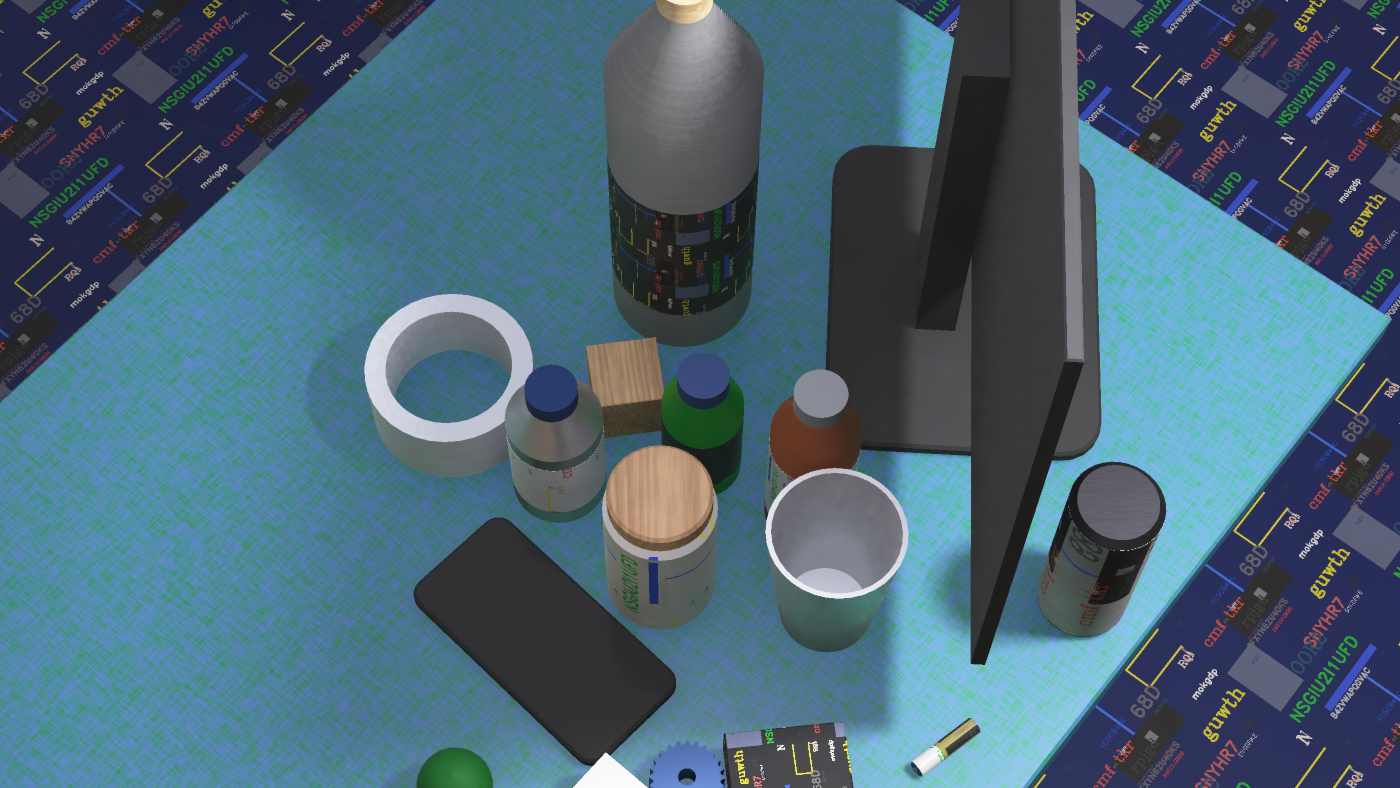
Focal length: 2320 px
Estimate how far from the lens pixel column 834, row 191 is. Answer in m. 1.50 m
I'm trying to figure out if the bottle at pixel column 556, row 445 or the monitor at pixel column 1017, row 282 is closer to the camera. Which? the monitor
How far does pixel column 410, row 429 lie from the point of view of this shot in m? 1.37 m
